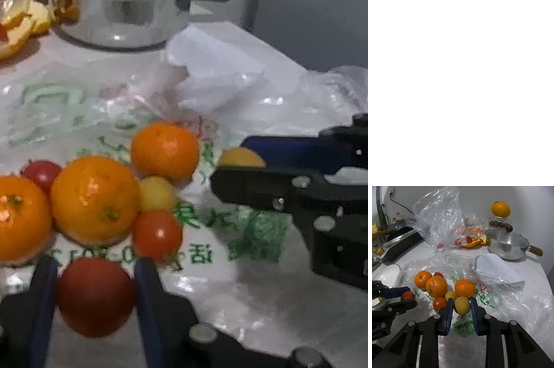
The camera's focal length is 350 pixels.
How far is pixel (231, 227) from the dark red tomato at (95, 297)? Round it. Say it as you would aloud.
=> eleven centimetres
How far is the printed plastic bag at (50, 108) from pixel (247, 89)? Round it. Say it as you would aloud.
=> thirteen centimetres
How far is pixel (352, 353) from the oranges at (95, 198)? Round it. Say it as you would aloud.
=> sixteen centimetres
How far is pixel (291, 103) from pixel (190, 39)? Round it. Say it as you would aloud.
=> nine centimetres
